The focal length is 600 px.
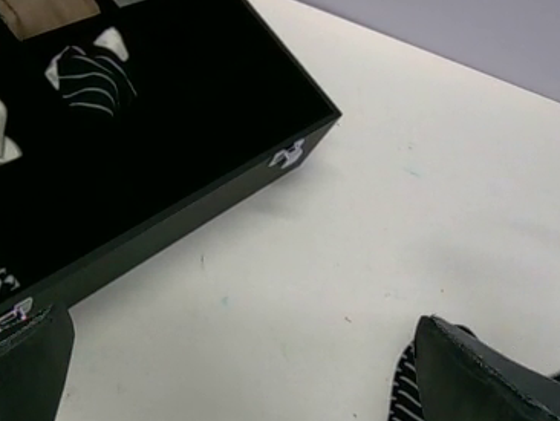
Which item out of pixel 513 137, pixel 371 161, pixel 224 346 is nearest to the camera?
pixel 224 346

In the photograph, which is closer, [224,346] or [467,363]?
[467,363]

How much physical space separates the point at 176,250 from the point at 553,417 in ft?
1.251

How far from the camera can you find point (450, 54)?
696 millimetres

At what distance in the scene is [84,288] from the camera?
0.374 metres

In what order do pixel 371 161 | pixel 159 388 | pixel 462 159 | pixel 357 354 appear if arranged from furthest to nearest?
pixel 462 159 → pixel 371 161 → pixel 357 354 → pixel 159 388

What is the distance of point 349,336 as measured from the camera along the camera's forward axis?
1.550 feet

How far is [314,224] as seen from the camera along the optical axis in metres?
0.511

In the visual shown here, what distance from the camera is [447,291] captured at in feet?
1.762

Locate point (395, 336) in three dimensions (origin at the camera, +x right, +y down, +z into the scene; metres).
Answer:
(0.095, 0.104, 0.491)

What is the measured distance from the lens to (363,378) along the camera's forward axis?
0.459 meters

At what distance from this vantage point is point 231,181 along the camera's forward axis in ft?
1.328

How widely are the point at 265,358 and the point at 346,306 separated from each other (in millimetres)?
88

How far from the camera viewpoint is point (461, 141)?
25.34 inches

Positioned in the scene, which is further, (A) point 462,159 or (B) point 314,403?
(A) point 462,159

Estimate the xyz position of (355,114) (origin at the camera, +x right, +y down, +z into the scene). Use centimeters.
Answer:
(7.4, -9.3, 59.5)

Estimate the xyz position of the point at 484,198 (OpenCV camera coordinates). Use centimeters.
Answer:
(20.8, -1.1, 61.7)

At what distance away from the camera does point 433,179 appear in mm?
597

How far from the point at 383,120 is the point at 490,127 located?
14.7cm

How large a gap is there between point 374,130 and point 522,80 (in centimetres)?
25.1

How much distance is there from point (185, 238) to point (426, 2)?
37.1 centimetres

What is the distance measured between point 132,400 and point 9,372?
0.288 m

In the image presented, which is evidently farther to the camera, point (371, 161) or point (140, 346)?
point (371, 161)
